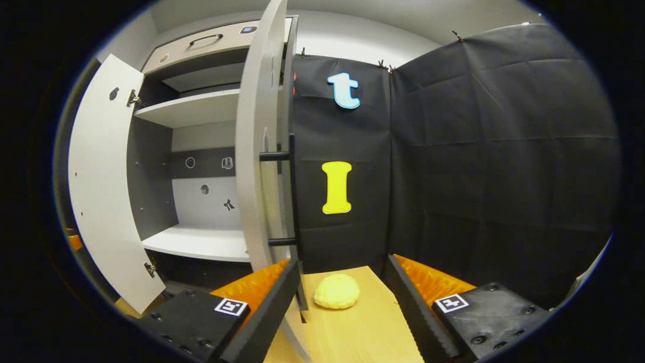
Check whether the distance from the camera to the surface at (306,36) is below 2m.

Yep.

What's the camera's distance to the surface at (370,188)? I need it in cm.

103.9cm.

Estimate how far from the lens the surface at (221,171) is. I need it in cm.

59.8cm.

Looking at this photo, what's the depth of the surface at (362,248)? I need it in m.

1.055m.

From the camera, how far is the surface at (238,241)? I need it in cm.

49.7cm.

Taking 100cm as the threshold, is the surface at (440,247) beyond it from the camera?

Nope.

